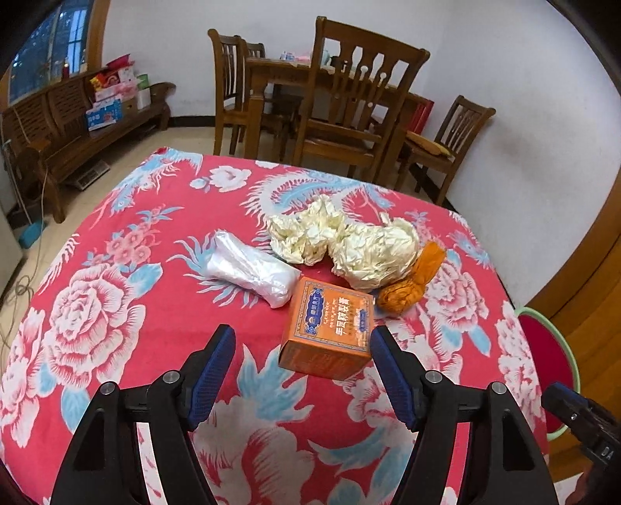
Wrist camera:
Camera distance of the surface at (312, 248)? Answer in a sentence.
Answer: Relative to the camera, the surface at (312, 248) sits at a depth of 7.5 in.
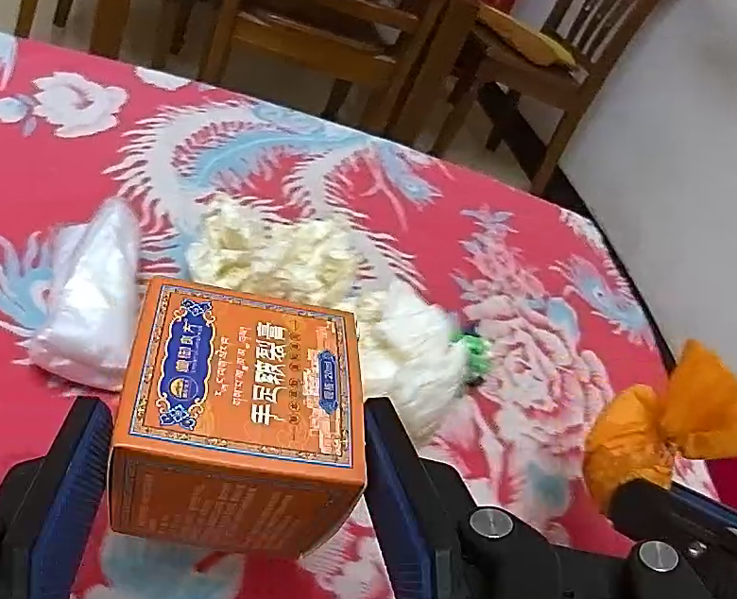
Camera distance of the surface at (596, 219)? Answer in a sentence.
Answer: Relative to the camera, the surface at (596, 219) sits at a depth of 65.7 in.
